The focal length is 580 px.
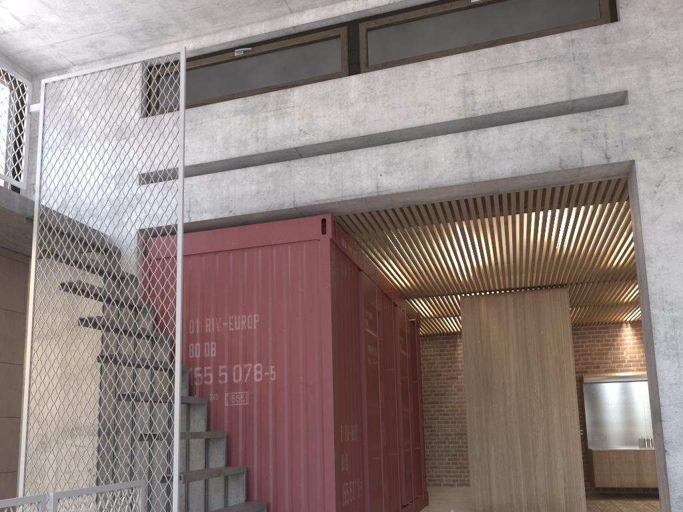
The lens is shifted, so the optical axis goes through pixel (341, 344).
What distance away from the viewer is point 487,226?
21.1 feet

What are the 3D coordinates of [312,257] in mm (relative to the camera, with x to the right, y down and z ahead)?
(-255, -766, 5140)

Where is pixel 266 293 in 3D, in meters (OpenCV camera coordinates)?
(-0.67, -0.46, 5.22)

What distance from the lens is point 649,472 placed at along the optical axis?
397 inches

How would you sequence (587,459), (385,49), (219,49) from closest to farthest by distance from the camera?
(385,49) < (219,49) < (587,459)

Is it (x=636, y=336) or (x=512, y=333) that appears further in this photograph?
(x=636, y=336)

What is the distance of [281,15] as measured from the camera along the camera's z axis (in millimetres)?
5417

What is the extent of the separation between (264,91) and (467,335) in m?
4.49

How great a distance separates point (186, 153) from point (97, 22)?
145cm

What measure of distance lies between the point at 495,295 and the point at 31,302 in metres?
6.02

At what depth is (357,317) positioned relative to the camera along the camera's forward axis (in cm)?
593

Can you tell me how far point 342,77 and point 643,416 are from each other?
8.72m

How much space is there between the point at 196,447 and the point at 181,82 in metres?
2.96

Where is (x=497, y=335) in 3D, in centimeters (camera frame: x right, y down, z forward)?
(221, -13, 830)

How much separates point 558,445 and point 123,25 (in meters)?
7.02

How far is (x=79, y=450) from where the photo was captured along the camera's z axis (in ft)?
17.8

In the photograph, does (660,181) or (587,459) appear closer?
(660,181)

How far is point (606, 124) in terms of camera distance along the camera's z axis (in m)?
4.45

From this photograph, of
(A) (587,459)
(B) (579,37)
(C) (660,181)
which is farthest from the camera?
(A) (587,459)

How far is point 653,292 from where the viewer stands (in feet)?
13.8

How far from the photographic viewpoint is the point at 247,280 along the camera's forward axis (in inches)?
208

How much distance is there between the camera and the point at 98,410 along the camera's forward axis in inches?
214
